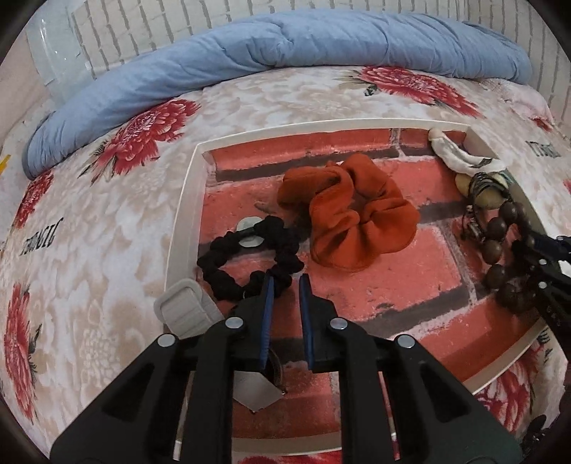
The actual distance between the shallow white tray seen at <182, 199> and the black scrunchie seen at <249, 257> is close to 7 cm.
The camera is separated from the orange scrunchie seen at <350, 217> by 13 cm.
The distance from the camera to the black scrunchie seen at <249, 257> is 16 cm.
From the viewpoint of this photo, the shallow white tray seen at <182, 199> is 15 cm away.
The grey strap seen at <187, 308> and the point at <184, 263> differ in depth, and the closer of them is the grey strap seen at <187, 308>.
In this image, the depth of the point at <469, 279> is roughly 12 cm.
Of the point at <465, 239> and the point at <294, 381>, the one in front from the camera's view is the point at <294, 381>.
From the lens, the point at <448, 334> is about 11 cm away.
